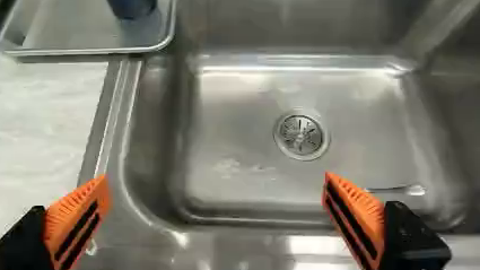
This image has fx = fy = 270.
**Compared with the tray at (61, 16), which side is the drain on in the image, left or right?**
right

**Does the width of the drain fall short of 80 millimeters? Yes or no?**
no

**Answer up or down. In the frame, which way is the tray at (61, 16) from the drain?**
up

